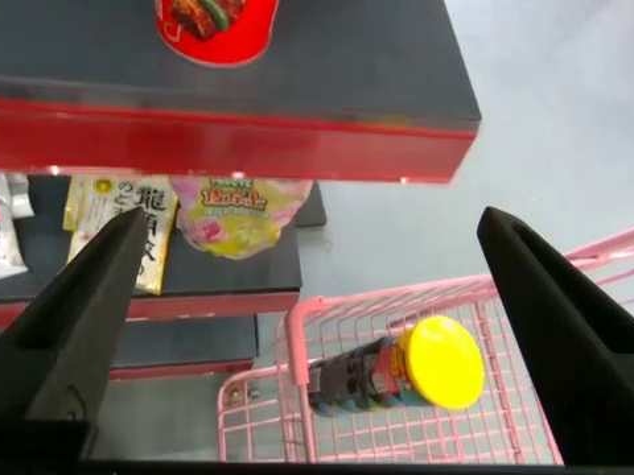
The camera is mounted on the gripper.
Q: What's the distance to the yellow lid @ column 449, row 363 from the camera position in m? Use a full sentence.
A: The yellow lid @ column 449, row 363 lies at roughly 0.337 m from the camera.
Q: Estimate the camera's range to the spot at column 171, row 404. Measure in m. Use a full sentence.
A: The depth of the spot at column 171, row 404 is 0.975 m.
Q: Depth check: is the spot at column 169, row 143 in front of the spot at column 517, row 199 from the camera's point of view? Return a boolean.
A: true
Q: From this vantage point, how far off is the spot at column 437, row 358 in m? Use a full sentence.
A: Judging by eye, the spot at column 437, row 358 is 0.336 m from the camera.
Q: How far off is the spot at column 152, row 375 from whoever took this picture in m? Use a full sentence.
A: Measured from the camera, the spot at column 152, row 375 is 0.926 m away.
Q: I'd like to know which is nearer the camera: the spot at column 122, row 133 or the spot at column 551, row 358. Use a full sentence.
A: Comparing the spot at column 122, row 133 with the spot at column 551, row 358, the nearer to the camera is the spot at column 551, row 358.
